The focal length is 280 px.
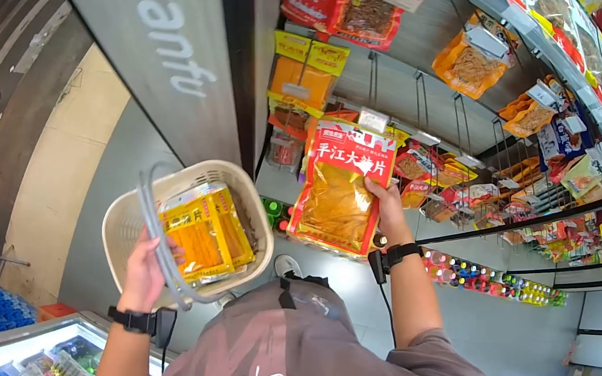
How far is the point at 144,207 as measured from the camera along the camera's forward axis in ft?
1.391

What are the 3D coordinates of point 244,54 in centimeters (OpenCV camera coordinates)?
(-8.0, -20.7, 38.5)

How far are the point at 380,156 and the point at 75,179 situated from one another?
2610mm

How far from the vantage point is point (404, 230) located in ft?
1.640

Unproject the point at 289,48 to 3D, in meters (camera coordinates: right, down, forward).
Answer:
(-0.020, -0.407, 0.731)

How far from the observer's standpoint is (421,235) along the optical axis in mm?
1446

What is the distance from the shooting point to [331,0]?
0.519 m

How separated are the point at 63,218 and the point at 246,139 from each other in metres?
1.951

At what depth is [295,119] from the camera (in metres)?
1.059

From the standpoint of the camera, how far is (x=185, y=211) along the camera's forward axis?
27.28 inches

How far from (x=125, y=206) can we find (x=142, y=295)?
1.265 feet

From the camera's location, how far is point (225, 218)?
0.718 meters

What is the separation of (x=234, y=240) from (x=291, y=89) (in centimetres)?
41.7

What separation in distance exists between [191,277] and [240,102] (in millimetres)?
466

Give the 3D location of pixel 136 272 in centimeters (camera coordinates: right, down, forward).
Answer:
(-23.9, 12.7, 34.0)

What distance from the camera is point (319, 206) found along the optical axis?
525 millimetres

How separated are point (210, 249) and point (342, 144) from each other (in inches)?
16.50

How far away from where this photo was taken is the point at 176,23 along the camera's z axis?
32.9 centimetres
